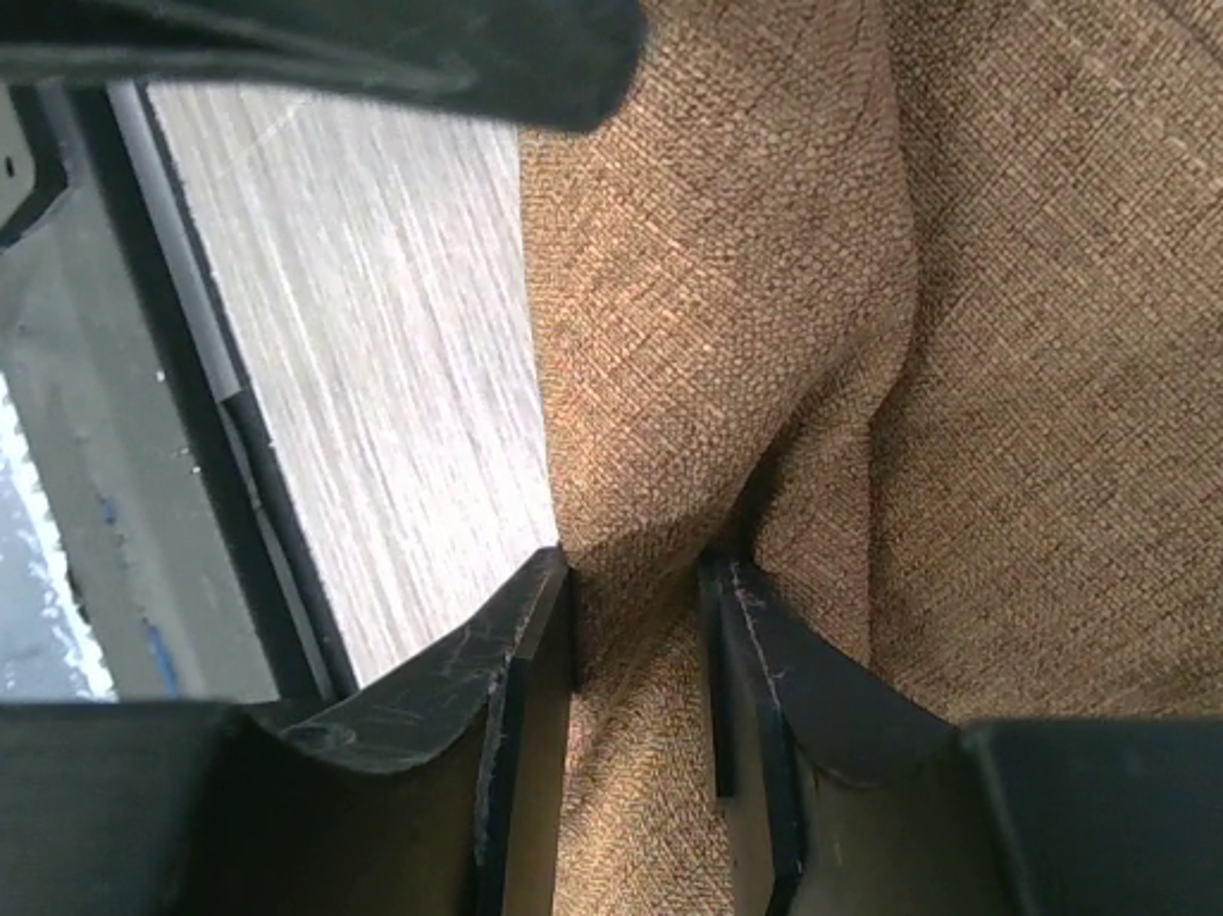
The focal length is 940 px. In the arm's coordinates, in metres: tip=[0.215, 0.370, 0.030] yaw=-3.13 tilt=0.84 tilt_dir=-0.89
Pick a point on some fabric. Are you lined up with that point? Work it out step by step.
Fabric: pixel (973, 287)
Going straight down, the gripper lands at: (699, 548)
Offset right in the image ~ 0.045 m
Offset up in the image ~ 0.047 m
Image right, in the arm's axes = (cos(yaw), sin(yaw)) = (cos(-3.13), sin(-3.13)) = (-1.000, -0.012)
Image up, in the arm's axes = (-sin(yaw), cos(yaw)) = (0.012, -1.000)
Move = offset right * image right + offset up * image up = 0.045 * (-1.000, -0.012) + 0.047 * (0.012, -1.000) = (-0.044, -0.048) m
New position = tip + move = (0.215, 0.370) + (-0.044, -0.048) = (0.171, 0.322) m
Distance to move = sqrt((-0.044)**2 + (-0.048)**2) = 0.065 m
Lined up (within 0.02 m)? 0.065 >= 0.02, so no
